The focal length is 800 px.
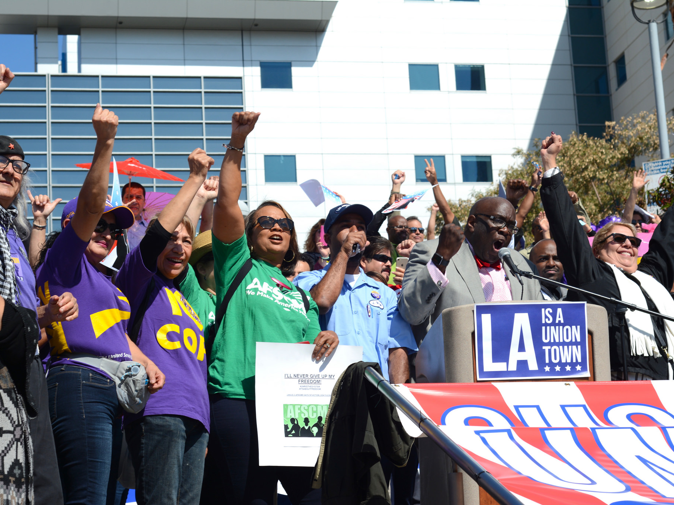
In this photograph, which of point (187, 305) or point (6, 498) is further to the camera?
point (187, 305)

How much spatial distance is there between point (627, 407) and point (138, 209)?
4465mm

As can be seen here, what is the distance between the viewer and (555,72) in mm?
33348

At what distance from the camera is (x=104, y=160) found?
3601mm

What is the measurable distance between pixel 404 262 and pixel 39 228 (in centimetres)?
329

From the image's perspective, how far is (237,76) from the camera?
30.6m

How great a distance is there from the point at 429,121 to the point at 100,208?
28814 mm

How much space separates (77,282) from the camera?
12.7 ft

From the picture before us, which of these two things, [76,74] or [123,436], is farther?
[76,74]

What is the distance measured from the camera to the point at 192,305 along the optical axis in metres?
4.75

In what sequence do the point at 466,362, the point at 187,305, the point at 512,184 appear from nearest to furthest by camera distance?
the point at 466,362 → the point at 187,305 → the point at 512,184

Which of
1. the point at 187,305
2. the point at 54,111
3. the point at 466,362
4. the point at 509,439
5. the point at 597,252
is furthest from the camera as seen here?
the point at 54,111

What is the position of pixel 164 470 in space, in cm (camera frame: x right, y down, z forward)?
(-81, 102, 374)

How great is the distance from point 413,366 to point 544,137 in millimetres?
29194

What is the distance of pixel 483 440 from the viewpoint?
9.71 ft

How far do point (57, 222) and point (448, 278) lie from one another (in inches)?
919

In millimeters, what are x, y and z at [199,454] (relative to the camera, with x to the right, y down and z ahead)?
(-678, 995, 3937)

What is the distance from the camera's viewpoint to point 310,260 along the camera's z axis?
7.36 m

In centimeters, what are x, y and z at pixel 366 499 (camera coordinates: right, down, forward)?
(12, 105, 338)

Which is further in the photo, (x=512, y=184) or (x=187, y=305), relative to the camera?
(x=512, y=184)

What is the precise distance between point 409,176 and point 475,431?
2745 centimetres

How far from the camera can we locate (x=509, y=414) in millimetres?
3319

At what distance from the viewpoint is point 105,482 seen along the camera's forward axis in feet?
11.8
